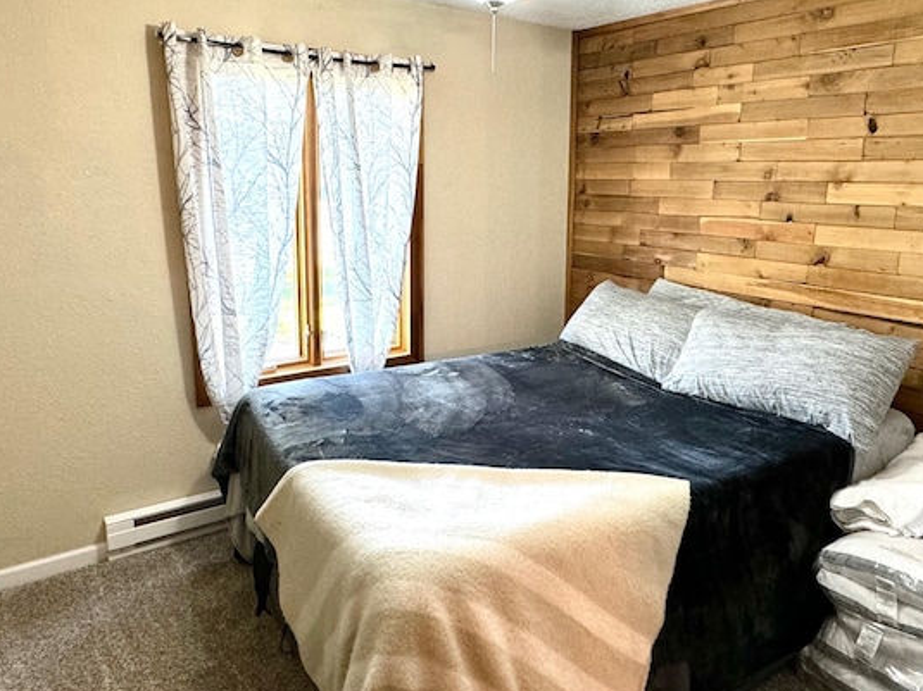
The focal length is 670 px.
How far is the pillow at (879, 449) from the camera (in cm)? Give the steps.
Opposite edges: (907, 416), (853, 482)
Real size ≈ 28.8 cm
Size in the image = sqrt((907 - 853)^2 + (482 - 416)^2) = 85 px
Distance from the camera = focal length * real size / size in the image = 670 * 28.8 / 85 = 227.0 cm
